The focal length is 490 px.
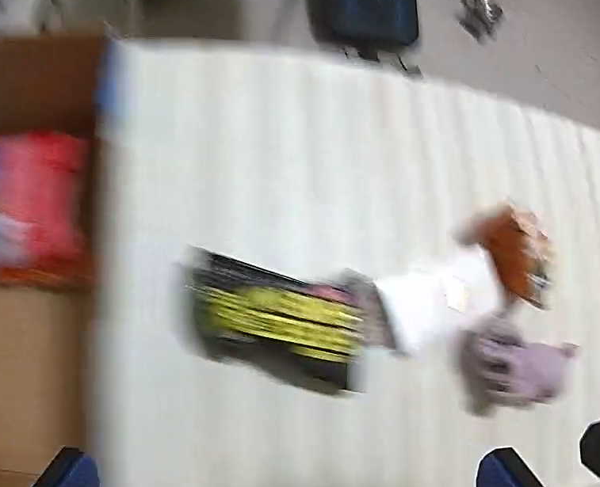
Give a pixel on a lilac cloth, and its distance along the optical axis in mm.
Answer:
[515,368], 333 mm

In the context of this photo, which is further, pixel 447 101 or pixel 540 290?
pixel 447 101

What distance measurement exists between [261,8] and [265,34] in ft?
0.321

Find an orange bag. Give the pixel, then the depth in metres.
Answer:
(515,251), 0.364 metres

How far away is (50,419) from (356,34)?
3.922 feet

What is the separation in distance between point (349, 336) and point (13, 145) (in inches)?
9.66

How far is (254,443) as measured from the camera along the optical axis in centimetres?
29.2

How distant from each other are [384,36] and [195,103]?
3.407 feet

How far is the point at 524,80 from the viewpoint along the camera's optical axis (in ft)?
4.884

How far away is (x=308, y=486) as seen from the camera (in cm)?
29.5

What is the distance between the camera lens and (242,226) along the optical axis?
0.328m

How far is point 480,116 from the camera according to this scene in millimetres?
424

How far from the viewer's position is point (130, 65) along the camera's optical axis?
0.333 metres

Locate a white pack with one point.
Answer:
(436, 298)

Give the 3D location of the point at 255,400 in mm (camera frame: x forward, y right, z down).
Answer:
(300, -29, 101)

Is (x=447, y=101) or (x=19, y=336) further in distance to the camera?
(x=447, y=101)

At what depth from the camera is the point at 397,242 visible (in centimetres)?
36.1

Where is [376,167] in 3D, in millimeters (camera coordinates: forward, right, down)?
(372, 60, -60)

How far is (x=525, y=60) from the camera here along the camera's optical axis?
1.523 metres

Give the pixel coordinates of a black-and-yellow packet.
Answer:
(274,321)

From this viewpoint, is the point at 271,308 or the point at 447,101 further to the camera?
the point at 447,101
